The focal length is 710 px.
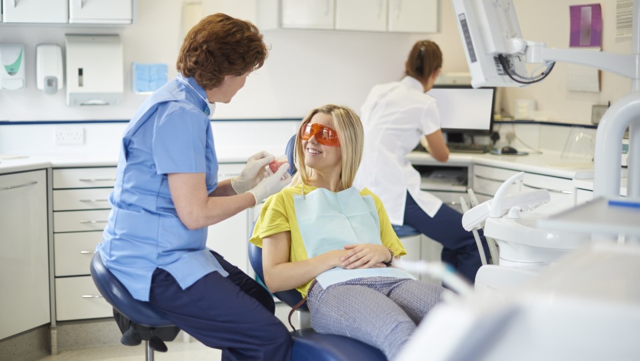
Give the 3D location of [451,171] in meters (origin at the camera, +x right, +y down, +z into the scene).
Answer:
(0.76, -0.05, 4.16)

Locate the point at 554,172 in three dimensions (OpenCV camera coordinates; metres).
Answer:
(1.11, -0.04, 3.38)

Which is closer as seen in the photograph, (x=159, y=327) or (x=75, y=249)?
(x=159, y=327)

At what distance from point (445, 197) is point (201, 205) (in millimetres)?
2321

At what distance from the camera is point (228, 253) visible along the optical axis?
3566mm

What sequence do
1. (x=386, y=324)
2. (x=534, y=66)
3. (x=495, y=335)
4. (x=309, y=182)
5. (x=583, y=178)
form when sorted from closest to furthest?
(x=495, y=335), (x=386, y=324), (x=309, y=182), (x=583, y=178), (x=534, y=66)

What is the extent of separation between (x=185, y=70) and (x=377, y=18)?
7.37 ft

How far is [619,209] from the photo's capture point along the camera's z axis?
101cm

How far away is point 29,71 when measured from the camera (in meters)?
3.73

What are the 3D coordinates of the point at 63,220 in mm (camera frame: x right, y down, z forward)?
(-1173, 183, 3268)

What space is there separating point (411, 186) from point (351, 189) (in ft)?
3.89

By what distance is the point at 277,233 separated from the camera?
2.06 m

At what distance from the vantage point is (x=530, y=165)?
11.7ft

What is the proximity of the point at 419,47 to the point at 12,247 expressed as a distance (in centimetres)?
212

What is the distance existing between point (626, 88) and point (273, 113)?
1.94m

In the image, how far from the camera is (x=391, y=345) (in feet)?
5.45

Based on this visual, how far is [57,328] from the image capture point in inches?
132

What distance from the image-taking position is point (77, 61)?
12.1 feet

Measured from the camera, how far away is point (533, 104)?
4.36m

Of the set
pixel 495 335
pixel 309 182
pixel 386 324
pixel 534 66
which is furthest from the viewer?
pixel 534 66

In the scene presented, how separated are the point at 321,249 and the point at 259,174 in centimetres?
36

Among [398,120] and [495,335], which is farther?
[398,120]

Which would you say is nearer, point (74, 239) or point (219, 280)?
point (219, 280)
